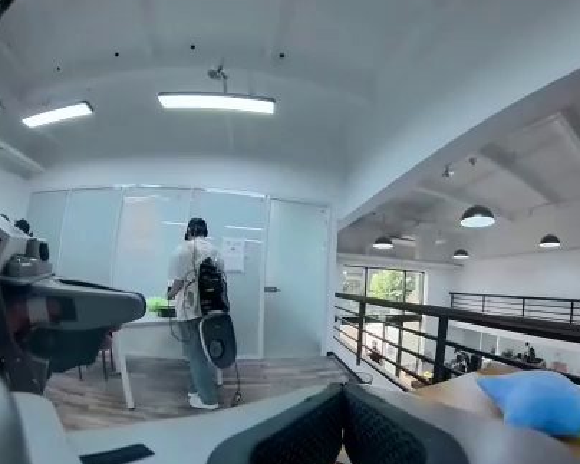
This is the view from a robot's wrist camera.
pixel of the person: [203, 311]
